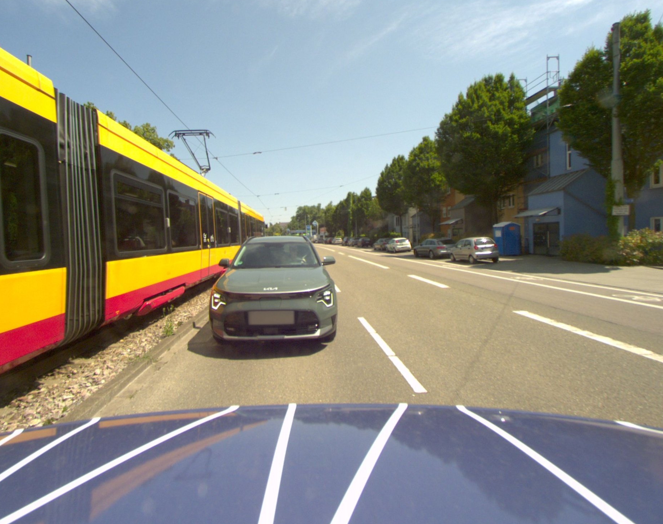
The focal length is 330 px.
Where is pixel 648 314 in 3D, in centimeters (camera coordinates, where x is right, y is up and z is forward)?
(632, -103, 758)

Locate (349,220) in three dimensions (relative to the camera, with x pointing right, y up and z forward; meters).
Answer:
(3.55, 9.64, 75.48)

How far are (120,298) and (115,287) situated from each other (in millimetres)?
235

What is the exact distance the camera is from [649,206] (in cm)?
1851

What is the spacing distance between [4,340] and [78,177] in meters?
2.07

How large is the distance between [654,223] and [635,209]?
3.62ft

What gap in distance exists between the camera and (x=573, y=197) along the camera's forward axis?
2033cm

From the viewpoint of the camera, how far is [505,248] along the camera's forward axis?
23.0 m

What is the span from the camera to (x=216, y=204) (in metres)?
10.4

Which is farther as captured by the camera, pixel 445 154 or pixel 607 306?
pixel 445 154

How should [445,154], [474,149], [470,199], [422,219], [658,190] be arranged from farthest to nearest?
[422,219], [470,199], [445,154], [474,149], [658,190]

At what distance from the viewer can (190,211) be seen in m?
7.86

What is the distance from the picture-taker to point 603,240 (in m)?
16.8

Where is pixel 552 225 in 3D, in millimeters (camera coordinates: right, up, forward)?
(13035, 2282, 21360)

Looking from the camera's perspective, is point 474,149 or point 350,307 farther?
point 474,149

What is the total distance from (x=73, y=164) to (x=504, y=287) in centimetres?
1135

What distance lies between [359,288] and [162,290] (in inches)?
238

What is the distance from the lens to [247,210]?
54.9 feet

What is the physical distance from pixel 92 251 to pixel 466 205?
1248 inches

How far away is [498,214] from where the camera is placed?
30999 millimetres

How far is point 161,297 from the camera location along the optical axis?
5.96m

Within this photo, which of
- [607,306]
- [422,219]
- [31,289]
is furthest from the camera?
[422,219]
